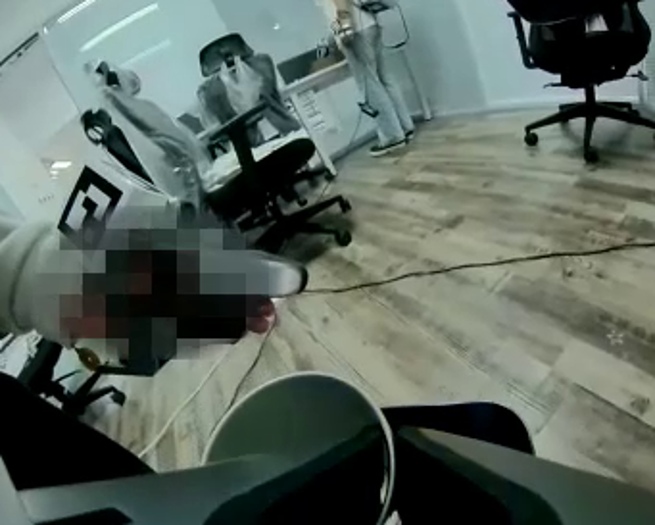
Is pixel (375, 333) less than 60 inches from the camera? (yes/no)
Yes

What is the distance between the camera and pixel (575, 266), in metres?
0.560 metres.

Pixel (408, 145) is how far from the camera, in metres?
Looks like 2.060 metres.

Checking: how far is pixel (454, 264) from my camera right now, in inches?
About 31.6 inches.

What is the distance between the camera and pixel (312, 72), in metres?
Close to 2.252 metres.

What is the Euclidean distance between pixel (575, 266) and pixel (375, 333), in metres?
Around 0.558 metres, point to point.

